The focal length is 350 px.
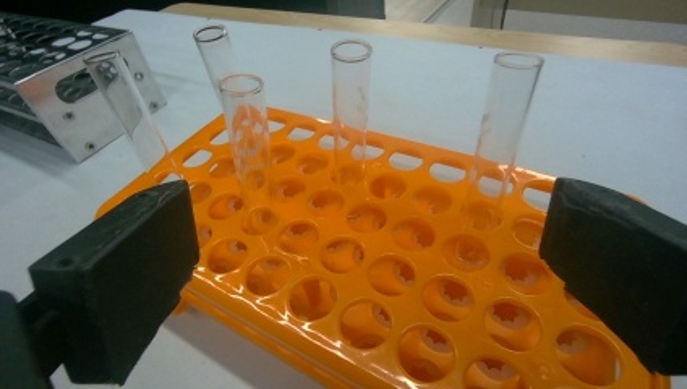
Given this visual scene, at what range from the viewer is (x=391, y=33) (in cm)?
47.2

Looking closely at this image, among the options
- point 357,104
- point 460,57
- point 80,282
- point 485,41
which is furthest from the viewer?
point 485,41

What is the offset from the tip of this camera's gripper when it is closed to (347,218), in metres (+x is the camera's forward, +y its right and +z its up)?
(0.047, -0.007, -0.004)

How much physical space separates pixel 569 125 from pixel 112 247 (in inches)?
11.80

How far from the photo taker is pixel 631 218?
6.5 cm

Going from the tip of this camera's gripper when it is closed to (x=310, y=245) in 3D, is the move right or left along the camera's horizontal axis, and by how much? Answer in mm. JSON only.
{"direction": "left", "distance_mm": 23}

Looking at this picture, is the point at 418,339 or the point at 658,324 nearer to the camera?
the point at 658,324

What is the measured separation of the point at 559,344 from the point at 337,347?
0.239 feet

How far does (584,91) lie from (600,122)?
0.147ft

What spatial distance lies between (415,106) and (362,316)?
8.73 inches

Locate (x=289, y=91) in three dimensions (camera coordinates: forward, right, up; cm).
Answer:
(34.9, -5.3, 10.2)

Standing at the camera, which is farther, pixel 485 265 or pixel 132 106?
pixel 132 106

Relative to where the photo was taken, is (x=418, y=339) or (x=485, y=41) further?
(x=485, y=41)

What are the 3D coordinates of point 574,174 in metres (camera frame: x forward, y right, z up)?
(0.228, 0.151, 0.013)

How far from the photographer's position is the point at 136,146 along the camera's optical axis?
0.593 feet

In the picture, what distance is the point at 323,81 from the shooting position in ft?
1.168

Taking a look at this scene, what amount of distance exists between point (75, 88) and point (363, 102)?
268mm

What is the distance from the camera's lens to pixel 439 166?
19.7cm

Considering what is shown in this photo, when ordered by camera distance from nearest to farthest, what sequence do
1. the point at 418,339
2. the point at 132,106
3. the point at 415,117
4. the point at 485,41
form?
the point at 418,339 → the point at 132,106 → the point at 415,117 → the point at 485,41

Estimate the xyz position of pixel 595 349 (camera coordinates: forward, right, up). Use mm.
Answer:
(111, 80, -49)

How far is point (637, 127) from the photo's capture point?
25.3 cm

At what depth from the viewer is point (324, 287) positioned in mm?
139

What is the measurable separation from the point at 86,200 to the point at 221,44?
191mm

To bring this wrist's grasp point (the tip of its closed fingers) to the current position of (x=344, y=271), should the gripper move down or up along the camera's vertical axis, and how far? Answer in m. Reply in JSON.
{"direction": "down", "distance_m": 0.025}

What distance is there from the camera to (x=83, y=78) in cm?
29.0

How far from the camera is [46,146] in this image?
324mm

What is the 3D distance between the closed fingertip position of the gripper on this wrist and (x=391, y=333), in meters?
0.042
